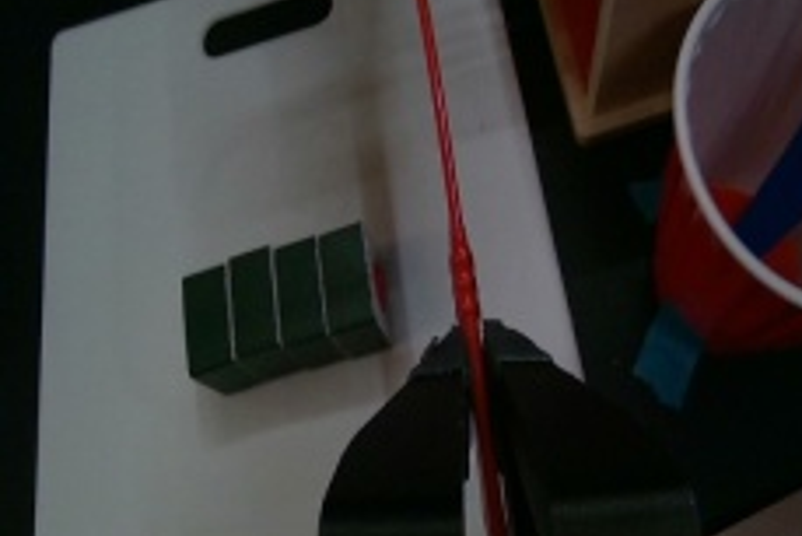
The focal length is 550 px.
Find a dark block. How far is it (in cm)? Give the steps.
Location: (208, 313)
Opposite edges: (185, 340), (229, 328)
Apparent size = √((229 - 185)² + (340 - 328)²) = 46 px
Real size ≈ 1.9 cm
Depth = focal length · real size / apparent size = 550 · 1.9 / 46 = 22.7 cm
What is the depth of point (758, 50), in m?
0.188
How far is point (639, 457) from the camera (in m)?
0.079
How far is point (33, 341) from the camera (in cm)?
25.9
